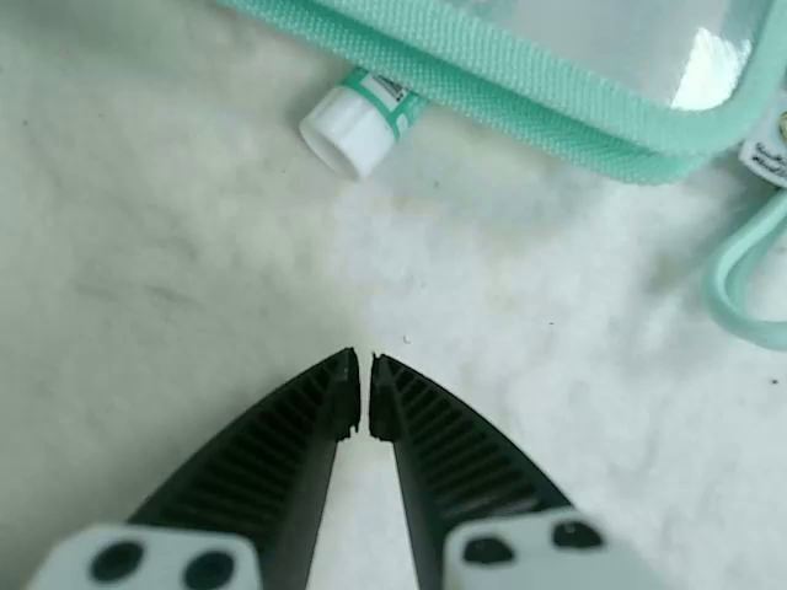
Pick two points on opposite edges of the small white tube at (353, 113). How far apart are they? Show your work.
Physical span ~ 2.0 cm
Endpoints: (328, 92), (393, 146)
Span in the image = sqrt((393 - 328)**2 + (146 - 92)**2) = 85 px
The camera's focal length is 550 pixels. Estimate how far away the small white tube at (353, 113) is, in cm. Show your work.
Depth = focal length * physical span / span in the image = 550 * 2.0 / 85 = 12.9 cm
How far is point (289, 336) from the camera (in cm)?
14.4
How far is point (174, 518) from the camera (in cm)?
8.4
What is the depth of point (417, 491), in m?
0.092
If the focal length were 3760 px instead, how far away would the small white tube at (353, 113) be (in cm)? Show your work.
Depth = focal length * physical span / span in the image = 3760 * 2.0 / 85 = 88.5 cm
